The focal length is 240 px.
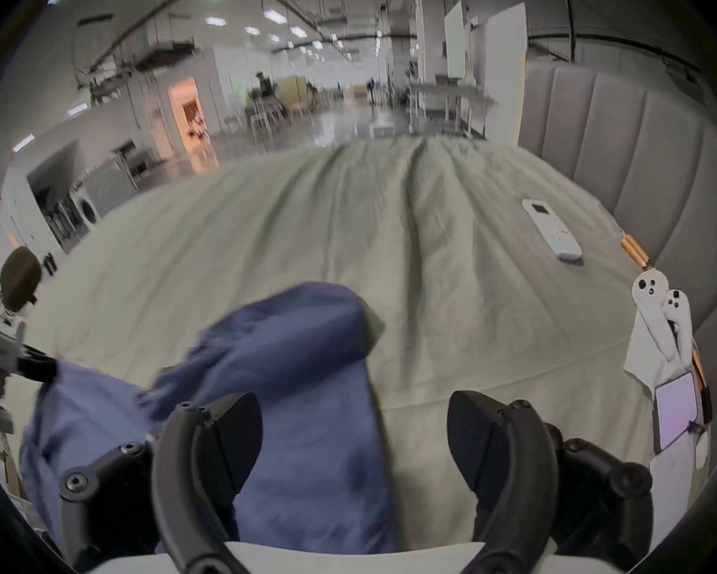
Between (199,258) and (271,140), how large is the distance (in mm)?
4158

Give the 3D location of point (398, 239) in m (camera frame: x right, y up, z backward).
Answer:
(0.047, 0.056, -0.272)

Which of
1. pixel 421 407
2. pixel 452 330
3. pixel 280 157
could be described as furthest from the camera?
pixel 280 157

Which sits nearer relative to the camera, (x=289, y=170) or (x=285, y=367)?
(x=285, y=367)

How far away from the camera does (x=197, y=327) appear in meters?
0.208

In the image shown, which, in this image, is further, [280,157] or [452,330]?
[280,157]

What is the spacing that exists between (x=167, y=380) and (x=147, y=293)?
17.9 centimetres

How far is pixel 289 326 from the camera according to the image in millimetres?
179

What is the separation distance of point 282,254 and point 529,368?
28.2cm

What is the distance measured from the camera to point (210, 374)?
16.4 centimetres

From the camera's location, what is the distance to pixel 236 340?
184 millimetres

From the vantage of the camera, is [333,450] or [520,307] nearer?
[333,450]

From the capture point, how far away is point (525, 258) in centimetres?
23.5

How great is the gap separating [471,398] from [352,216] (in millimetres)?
280

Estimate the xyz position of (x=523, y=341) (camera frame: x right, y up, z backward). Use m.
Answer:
(0.143, -0.047, -0.169)

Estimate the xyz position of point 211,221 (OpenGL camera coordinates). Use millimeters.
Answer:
(-269, 122, -368)

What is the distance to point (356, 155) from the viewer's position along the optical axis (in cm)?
51.9

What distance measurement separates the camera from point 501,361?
0.161 m

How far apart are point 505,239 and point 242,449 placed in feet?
1.063

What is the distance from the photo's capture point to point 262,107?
14.117 feet

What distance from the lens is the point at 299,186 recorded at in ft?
1.355

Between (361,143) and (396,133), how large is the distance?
2567 millimetres

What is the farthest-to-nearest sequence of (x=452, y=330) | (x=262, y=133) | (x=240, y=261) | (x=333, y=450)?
(x=262, y=133) → (x=240, y=261) → (x=452, y=330) → (x=333, y=450)
